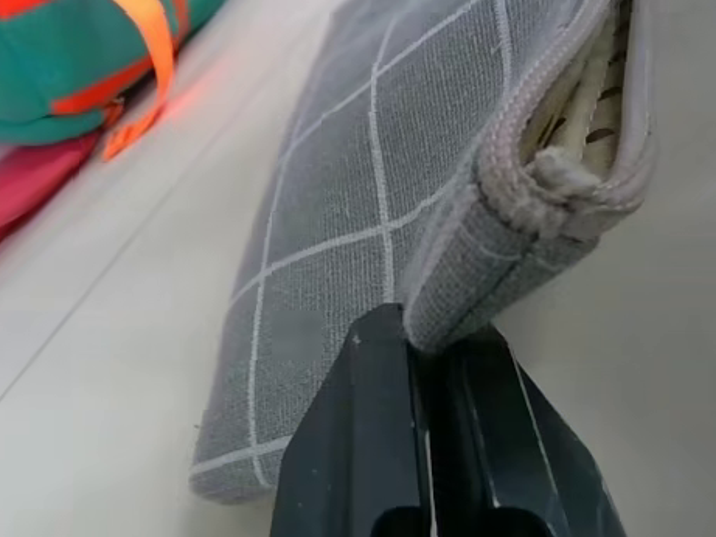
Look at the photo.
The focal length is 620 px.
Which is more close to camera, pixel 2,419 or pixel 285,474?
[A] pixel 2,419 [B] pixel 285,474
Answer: B
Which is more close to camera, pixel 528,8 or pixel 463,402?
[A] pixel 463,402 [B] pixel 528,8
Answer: A
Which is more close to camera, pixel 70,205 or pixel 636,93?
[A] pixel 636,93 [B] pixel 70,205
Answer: A
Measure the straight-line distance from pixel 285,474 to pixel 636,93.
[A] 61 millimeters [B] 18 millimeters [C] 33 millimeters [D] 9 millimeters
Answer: A
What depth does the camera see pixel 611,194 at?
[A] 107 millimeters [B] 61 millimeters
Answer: B
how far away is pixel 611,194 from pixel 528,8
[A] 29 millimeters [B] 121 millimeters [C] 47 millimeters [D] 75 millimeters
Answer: D
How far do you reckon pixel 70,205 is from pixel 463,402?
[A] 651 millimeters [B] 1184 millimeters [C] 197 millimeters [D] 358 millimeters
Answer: D
